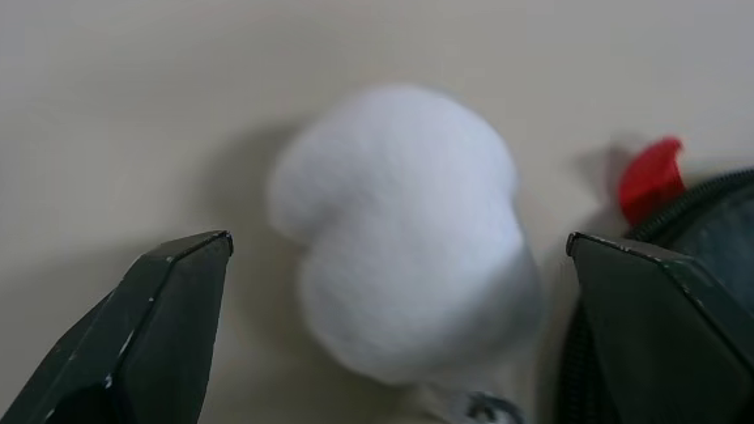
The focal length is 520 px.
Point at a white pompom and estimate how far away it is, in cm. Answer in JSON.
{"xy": [399, 229], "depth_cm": 9.1}
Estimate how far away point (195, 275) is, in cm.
8.2
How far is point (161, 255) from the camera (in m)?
0.08
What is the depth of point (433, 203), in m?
0.09
